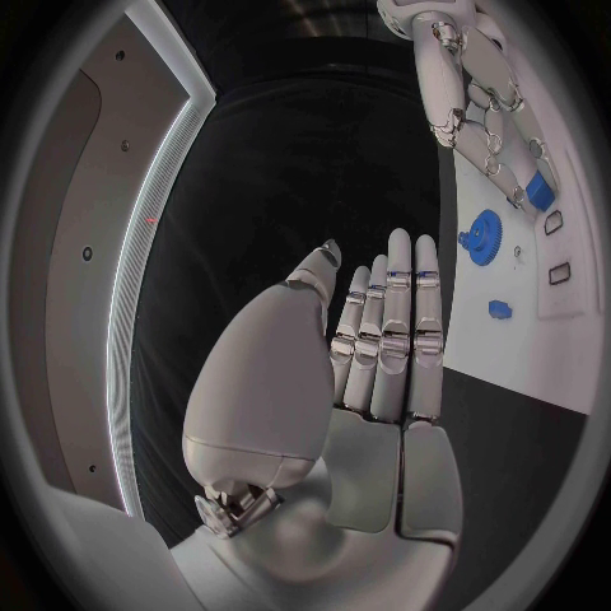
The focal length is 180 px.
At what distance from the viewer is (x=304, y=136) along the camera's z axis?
711mm

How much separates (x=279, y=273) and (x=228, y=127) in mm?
1136

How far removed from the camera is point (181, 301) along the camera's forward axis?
0.790 m

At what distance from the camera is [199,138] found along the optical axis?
109.4cm

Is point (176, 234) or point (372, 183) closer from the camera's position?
point (372, 183)

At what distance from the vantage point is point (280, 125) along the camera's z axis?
2.553ft

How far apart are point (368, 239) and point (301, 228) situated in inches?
10.24

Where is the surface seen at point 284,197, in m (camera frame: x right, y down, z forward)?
(-0.102, -0.373, 0.687)

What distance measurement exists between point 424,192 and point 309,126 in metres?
0.620

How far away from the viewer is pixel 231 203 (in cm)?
78.1

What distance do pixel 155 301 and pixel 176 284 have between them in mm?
259

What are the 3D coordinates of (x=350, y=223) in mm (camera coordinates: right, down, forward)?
(159, -248, 609)

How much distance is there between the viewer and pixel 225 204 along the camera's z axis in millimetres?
792

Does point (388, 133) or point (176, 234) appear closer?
point (388, 133)

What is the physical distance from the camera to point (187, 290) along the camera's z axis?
2.569 ft

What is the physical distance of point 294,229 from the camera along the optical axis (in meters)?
0.656

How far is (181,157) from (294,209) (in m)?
1.378

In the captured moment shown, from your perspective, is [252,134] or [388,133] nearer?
[388,133]

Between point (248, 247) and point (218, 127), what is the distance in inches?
44.40

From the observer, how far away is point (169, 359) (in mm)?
751

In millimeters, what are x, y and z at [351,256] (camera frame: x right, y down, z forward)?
(159, -144, 607)
